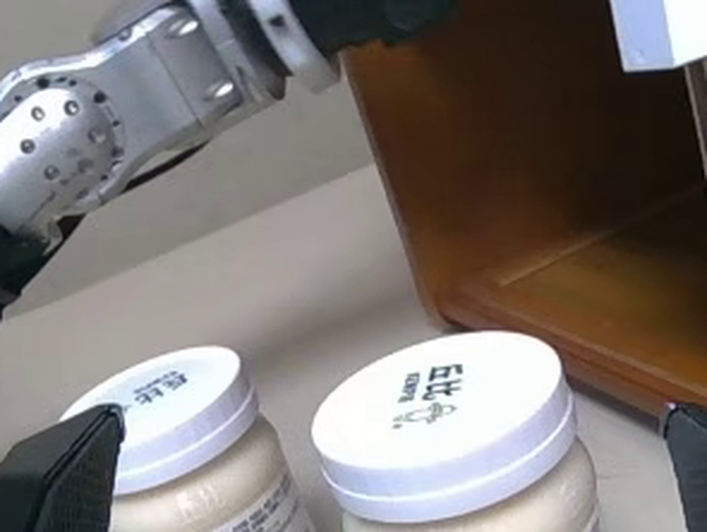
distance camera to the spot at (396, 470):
186 millimeters
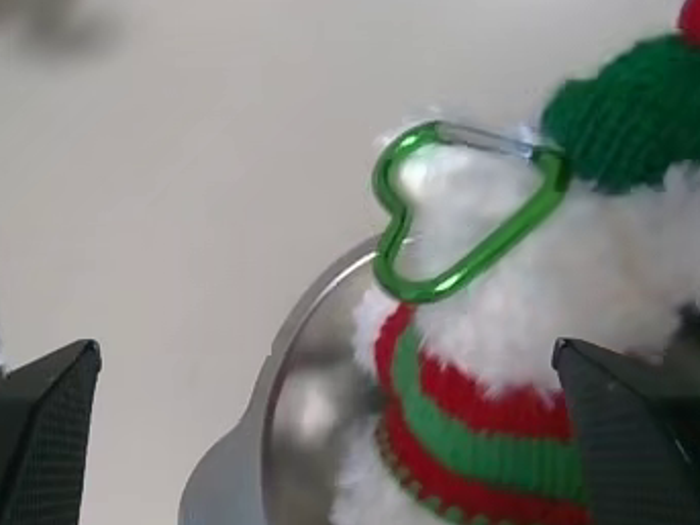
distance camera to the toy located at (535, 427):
154 millimeters
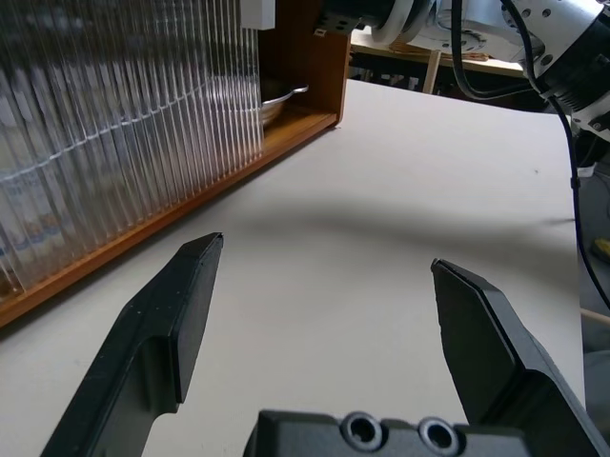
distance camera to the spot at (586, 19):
245 millimeters
